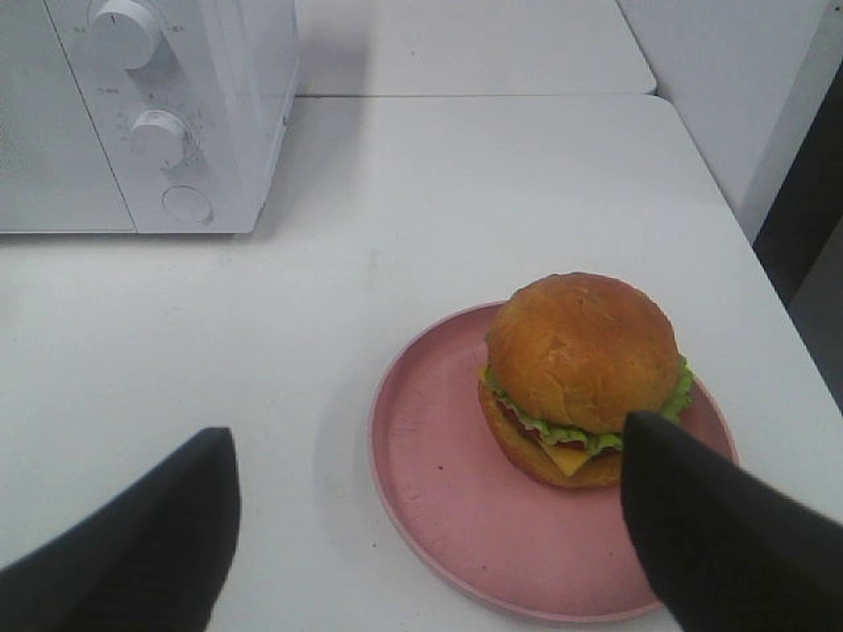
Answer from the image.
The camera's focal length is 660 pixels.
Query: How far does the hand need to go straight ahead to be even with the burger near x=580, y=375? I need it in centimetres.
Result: Approximately 20.0 cm.
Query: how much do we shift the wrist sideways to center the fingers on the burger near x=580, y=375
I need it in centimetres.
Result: Maybe 7.9 cm right.
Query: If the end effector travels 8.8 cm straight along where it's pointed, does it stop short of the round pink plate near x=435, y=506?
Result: yes
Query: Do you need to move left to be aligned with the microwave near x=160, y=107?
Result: yes
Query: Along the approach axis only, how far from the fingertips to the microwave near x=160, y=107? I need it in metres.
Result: Roughly 0.363 m.
